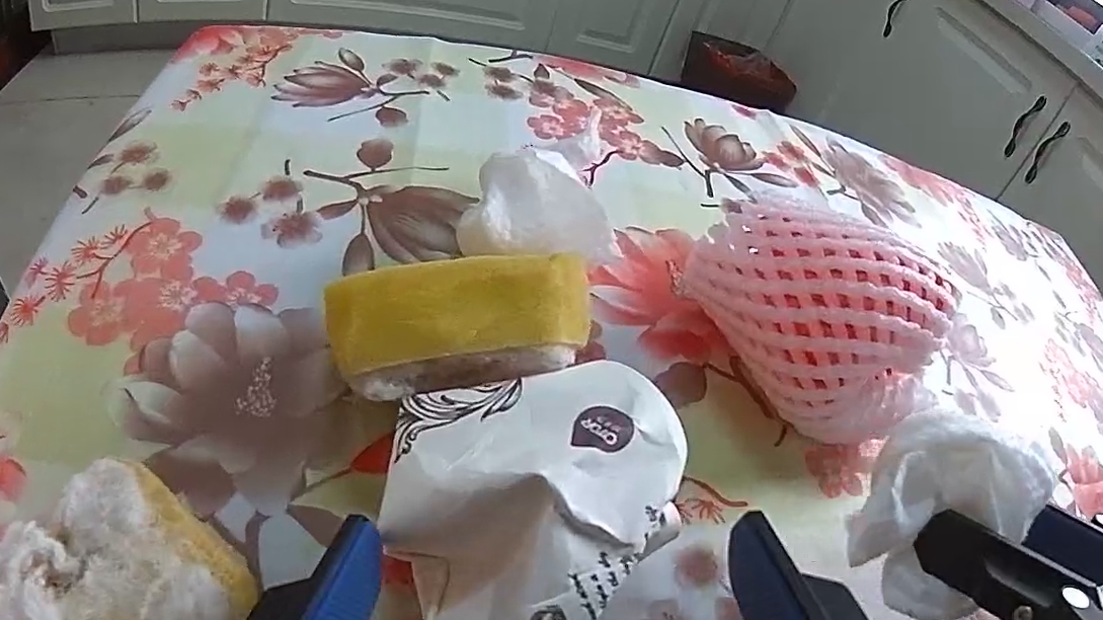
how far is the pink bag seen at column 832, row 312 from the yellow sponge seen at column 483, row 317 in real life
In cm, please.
11.0cm or so.
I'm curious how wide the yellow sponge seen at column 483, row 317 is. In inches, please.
Just about 1.2in.
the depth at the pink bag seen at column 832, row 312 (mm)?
Close to 181mm.
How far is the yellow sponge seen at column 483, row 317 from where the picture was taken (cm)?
Somewhere near 14.4cm.
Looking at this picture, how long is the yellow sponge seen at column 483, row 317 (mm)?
64mm.
